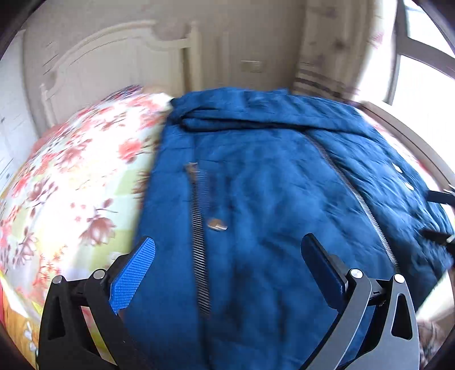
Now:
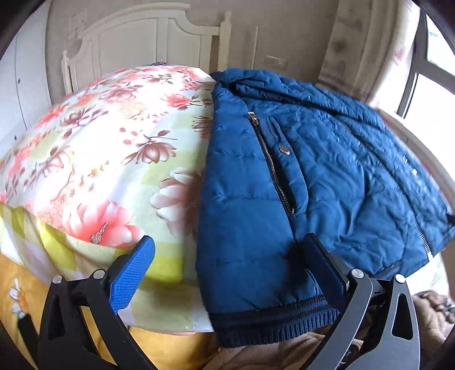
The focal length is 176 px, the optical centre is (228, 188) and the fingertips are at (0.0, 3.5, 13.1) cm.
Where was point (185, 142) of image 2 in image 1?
[124, 216]
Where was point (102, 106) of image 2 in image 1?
[55, 178]
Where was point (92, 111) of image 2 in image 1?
[48, 185]
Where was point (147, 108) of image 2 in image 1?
[96, 169]
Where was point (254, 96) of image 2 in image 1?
[207, 128]
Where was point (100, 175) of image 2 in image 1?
[61, 259]
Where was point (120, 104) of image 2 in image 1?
[68, 173]
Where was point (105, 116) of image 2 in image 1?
[56, 192]
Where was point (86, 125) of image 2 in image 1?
[44, 203]
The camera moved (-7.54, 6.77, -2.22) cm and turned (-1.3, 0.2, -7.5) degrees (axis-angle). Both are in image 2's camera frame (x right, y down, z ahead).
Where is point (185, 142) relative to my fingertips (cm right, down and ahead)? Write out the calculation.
Match in image 1: (124, 216)
Lens distortion: too large to triangulate
Depth ≈ 20.2 cm
Right of the camera ≈ -5.2 cm
Down from the camera ≈ -5.5 cm
From the fingertips = (right, down, depth) - fingertips = (-5.2, -5.5, 20.2) - (0.0, 3.5, 13.1) = (-5.2, -9.0, 7.1) cm
Would the fingertips close on that exact spot? no
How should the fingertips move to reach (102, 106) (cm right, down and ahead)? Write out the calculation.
Match in image 1: (55, 178)
Lens distortion: too large to triangulate
Depth ≈ 19.9 cm
Right of the camera ≈ -19.6 cm
Down from the camera ≈ -12.6 cm
From the fingertips = (right, down, depth) - fingertips = (-19.6, -12.6, 19.9) - (0.0, 3.5, 13.1) = (-19.6, -16.1, 6.8) cm
Would the fingertips close on that exact spot? no
